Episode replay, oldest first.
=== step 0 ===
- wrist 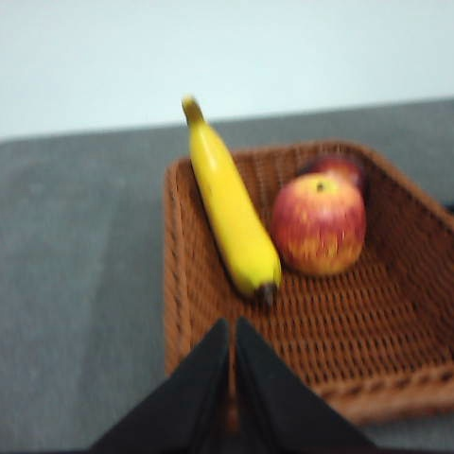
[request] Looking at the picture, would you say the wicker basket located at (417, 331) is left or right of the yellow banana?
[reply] right
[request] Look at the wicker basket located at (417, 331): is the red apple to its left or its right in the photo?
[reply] left
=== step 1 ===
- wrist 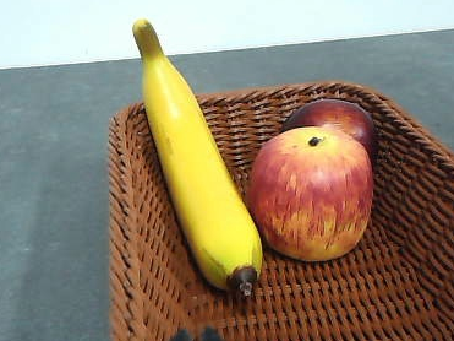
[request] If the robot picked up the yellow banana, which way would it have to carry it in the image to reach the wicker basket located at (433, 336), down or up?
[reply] down
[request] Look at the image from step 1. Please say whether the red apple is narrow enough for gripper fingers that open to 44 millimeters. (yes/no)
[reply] no
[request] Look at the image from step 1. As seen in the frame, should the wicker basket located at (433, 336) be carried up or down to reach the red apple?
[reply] up
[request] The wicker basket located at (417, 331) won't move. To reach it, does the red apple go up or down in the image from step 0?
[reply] down
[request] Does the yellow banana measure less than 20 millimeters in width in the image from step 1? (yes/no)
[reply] no
